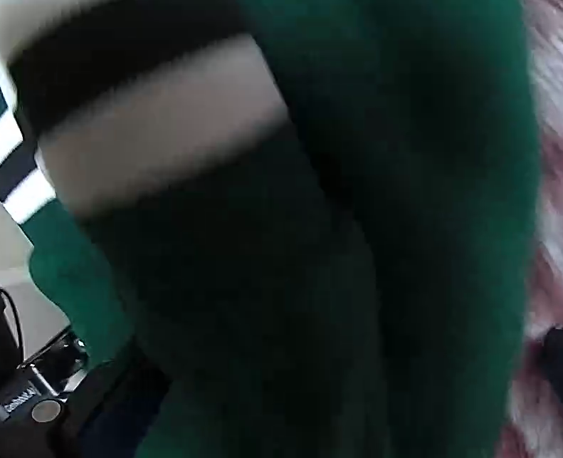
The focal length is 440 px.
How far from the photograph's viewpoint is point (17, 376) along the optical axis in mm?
220

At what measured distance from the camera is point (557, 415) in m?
0.095

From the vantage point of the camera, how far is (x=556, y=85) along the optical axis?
0.080 meters

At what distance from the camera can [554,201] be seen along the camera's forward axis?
8.7 centimetres

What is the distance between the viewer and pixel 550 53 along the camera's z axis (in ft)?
0.257

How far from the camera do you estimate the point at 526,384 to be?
0.332ft

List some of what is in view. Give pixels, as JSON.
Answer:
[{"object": "striped sleeve", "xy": [251, 107]}]
